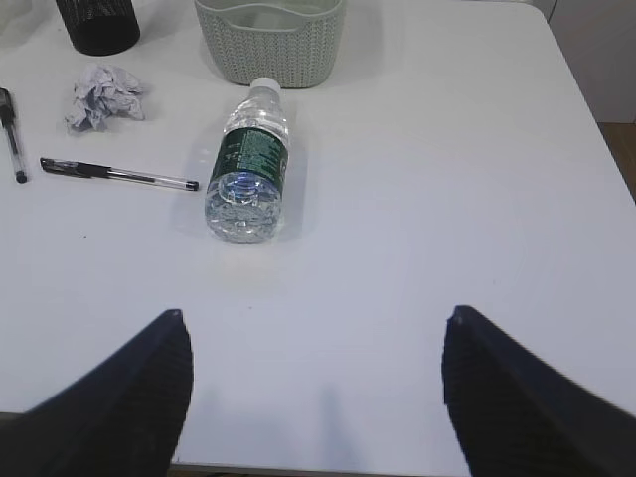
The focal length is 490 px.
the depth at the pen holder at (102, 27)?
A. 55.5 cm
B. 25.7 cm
A

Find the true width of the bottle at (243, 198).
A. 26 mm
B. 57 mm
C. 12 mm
B

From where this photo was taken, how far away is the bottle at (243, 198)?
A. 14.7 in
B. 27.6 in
A

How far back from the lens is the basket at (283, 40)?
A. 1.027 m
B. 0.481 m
B

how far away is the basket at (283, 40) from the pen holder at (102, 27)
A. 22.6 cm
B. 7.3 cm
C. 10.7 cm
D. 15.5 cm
A

